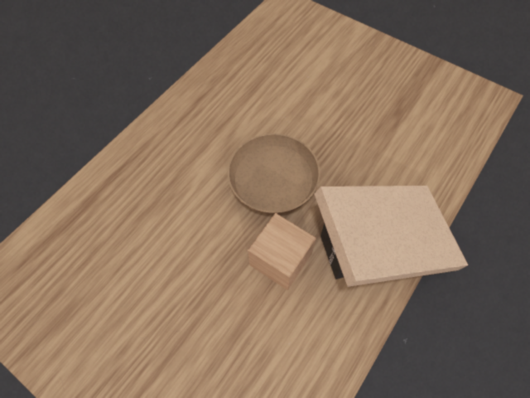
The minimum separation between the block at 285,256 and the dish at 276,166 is 1.2 cm.
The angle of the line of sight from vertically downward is 28 degrees.
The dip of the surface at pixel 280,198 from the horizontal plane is 0 degrees.
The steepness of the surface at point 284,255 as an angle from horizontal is 0 degrees.
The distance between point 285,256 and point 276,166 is 11.6 cm.
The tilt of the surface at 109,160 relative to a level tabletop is 0 degrees.
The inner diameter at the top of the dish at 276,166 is 8.7 cm.
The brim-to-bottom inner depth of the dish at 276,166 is 1.3 cm.
